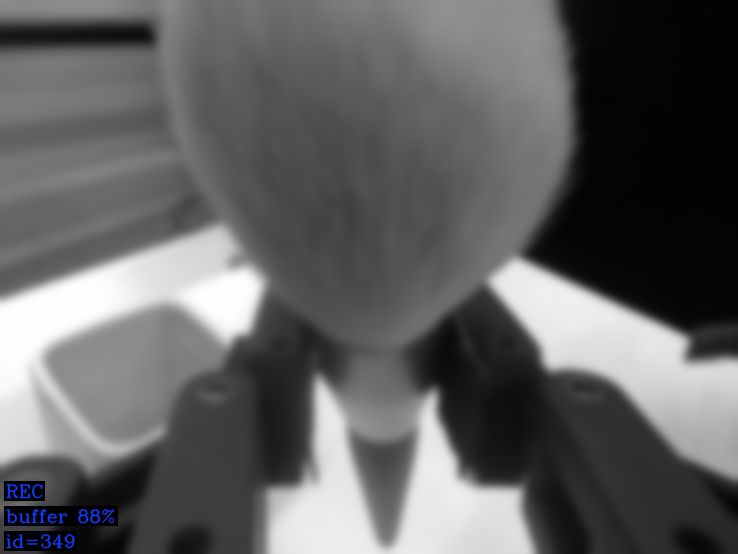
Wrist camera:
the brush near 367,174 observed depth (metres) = 0.06
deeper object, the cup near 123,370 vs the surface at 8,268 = surface at 8,268
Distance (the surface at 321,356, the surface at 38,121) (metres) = 1.51
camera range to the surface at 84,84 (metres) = 1.31
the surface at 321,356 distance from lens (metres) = 0.09
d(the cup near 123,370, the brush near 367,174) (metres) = 0.25
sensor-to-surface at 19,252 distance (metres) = 1.42
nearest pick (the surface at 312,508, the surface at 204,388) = surface at 204,388
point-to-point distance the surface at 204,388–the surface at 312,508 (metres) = 0.26
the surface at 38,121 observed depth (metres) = 1.25
